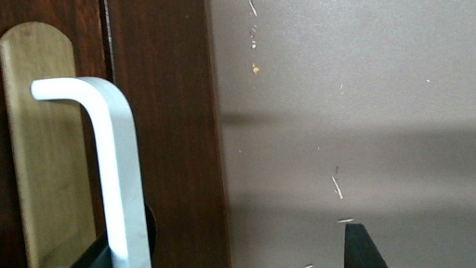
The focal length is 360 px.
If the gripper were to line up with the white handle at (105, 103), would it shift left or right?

left

